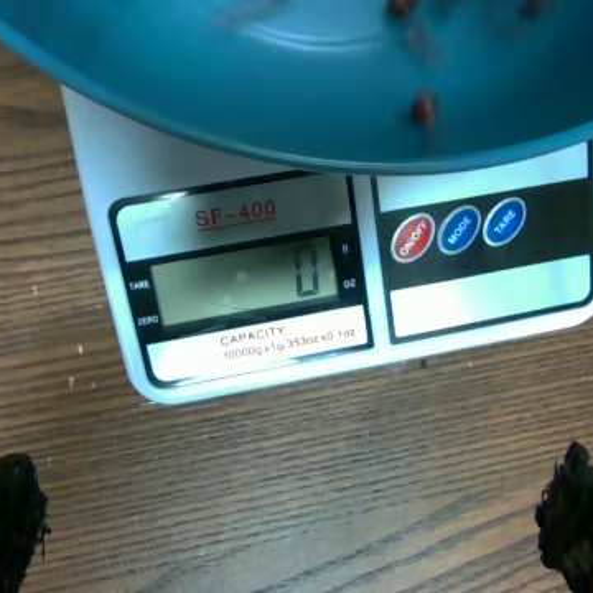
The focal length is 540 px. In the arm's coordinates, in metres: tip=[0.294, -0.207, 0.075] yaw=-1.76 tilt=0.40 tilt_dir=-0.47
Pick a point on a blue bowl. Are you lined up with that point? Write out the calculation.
Blue bowl: pixel (312, 68)
Where the gripper would land: (275, 390)
Error right in the image ≈ 0.007 m
Error up in the image ≈ 0.089 m
Image right, in the arm's axes = (cos(yaw), sin(yaw)) = (cos(-1.76), sin(-1.76)) = (-0.188, -0.982)
Image up, in the arm's axes = (-sin(yaw), cos(yaw)) = (0.982, -0.188)
Move = error right * image right + error up * image up = 0.007 * (-0.188, -0.982) + 0.089 * (0.982, -0.188) = (0.086, -0.024) m
Target = tip + move = (0.294, -0.207) + (0.086, -0.024) = (0.380, -0.231) m
Length of the move = sqrt(0.086^2 + (-0.024)^2) = 0.089 m
Lined up (within 0.02 m)? 0.089 >= 0.02, so no
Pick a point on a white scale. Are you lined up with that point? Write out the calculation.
White scale: pixel (290, 274)
Where the gripper would land: (275, 390)
Error right in the image ≈ 0.004 m
Error up in the image ≈ 0.036 m
Image right, in the arm's axes = (cos(yaw), sin(yaw)) = (cos(-1.76), sin(-1.76)) = (-0.188, -0.982)
Image up, in the arm's axes = (-sin(yaw), cos(yaw)) = (0.982, -0.188)
Move = error right * image right + error up * image up = 0.004 * (-0.188, -0.982) + 0.036 * (0.982, -0.188) = (0.035, -0.011) m
Target = tip + move = (0.294, -0.207) + (0.035, -0.011) = (0.329, -0.218) m
Length of the move = sqrt(0.035^2 + (-0.011)^2) = 0.037 m
Lined up (within 0.02 m)? 0.037 >= 0.02, so no
